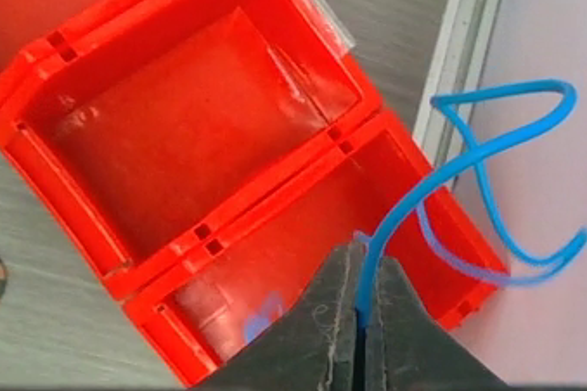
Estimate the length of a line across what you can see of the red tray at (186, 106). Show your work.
Real size: about 18.0 cm
Edge pixels: (47, 204), (316, 12)
Size in pixels = sqrt((316 - 47)^2 + (204 - 12)^2) = 330 px
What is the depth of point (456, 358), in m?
0.090
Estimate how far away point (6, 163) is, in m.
0.434
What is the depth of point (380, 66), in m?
0.510
